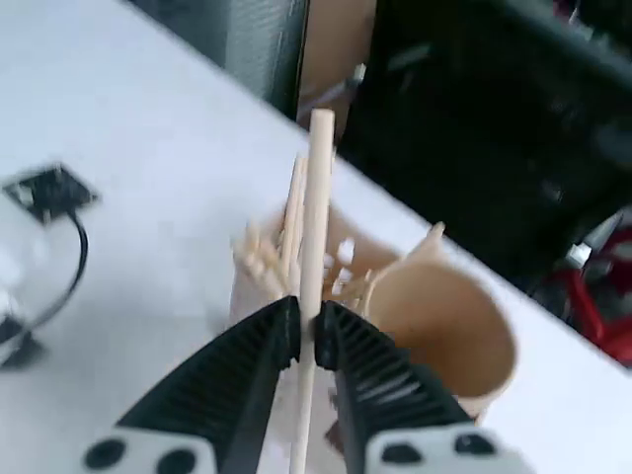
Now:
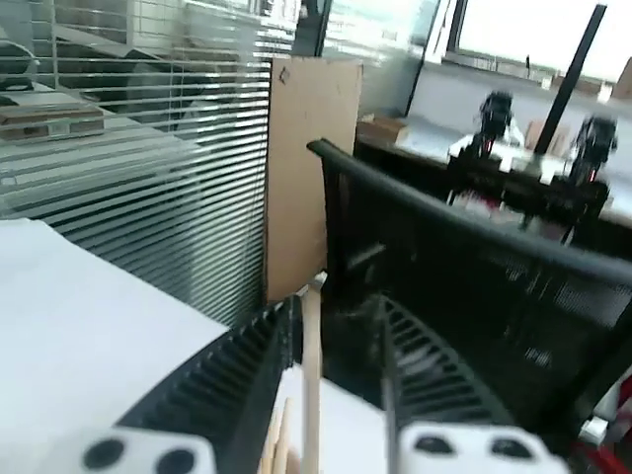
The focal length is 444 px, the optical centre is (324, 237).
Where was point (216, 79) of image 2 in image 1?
out of view
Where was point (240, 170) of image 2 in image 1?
out of view
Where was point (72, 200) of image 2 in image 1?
out of view
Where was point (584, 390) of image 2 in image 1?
[584, 216]
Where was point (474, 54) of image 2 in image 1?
out of view
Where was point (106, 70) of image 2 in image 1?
out of view
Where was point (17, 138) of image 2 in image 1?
out of view
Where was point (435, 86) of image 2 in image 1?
out of view
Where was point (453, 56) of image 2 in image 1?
out of view
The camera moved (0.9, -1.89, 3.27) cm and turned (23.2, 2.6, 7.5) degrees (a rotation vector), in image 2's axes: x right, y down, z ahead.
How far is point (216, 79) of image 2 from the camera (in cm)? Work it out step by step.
Match in image 1: out of view, so can't triangulate
Depth by eye ~ 92.9 cm
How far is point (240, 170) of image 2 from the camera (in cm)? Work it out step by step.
Match in image 1: out of view, so can't triangulate
Depth by eye ~ 107.6 cm
